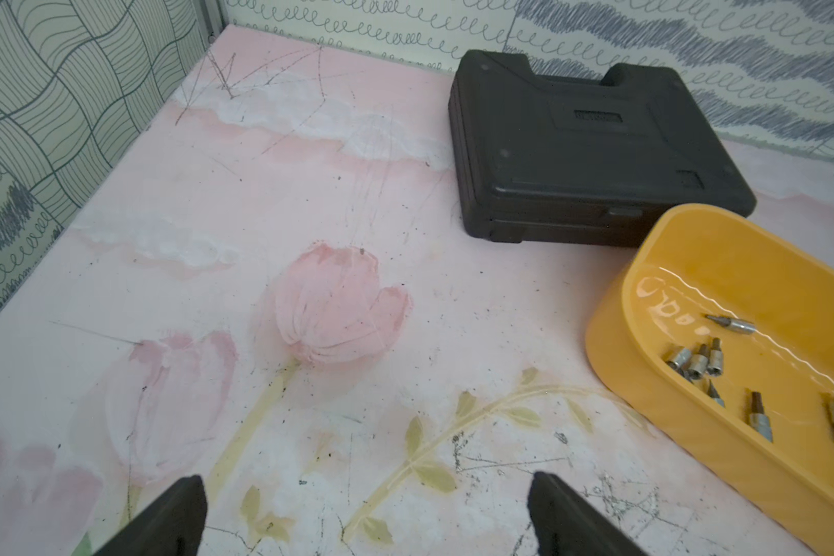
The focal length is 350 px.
How should I move — left/right, up/down — so the gripper aims at the black tool case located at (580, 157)? Measure in mm.
Answer: 177mm right / 58mm up
By how much should the gripper move forward to bring its tips level with the black tool case? Measure in mm.
Answer: 244mm
